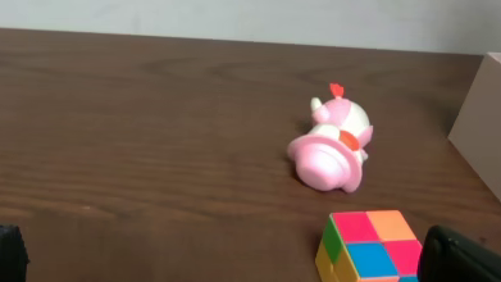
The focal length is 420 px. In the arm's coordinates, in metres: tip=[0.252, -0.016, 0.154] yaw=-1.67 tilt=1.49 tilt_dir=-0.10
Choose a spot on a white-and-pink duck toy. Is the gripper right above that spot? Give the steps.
White-and-pink duck toy: pixel (328, 153)
Spot straight below the gripper: below the picture
Offset right in the picture ≈ 0.103 m
Offset up in the picture ≈ 0.206 m
Picture right, in the arm's axes = (cos(yaw), sin(yaw)) = (cos(-1.67), sin(-1.67)) = (-0.099, -0.995)
Picture up, in the arm's axes = (-sin(yaw), cos(yaw)) = (0.995, -0.099)
Move = offset right * picture right + offset up * picture up = 0.103 * (-0.099, -0.995) + 0.206 * (0.995, -0.099) = (0.195, -0.123) m
Target = tip + move = (0.252, -0.016) + (0.195, -0.123) = (0.447, -0.139) m
Distance to move = sqrt(0.195^2 + (-0.123)^2) = 0.231 m
Lined up (within 0.02 m)? 0.231 >= 0.02, so no
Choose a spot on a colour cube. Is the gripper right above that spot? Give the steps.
Colour cube: pixel (368, 255)
Spot straight below the gripper: below the picture
Offset right in the picture ≈ 0.102 m
Offset up in the picture ≈ 0.100 m
Picture right, in the arm's axes = (cos(yaw), sin(yaw)) = (cos(-1.67), sin(-1.67)) = (-0.099, -0.995)
Picture up, in the arm's axes = (-sin(yaw), cos(yaw)) = (0.995, -0.099)
Move = offset right * picture right + offset up * picture up = 0.102 * (-0.099, -0.995) + 0.100 * (0.995, -0.099) = (0.089, -0.111) m
Target = tip + move = (0.252, -0.016) + (0.089, -0.111) = (0.341, -0.127) m
Distance to move = sqrt(0.089^2 + (-0.111)^2) = 0.142 m
Lined up (within 0.02 m)? 0.142 >= 0.02, so no
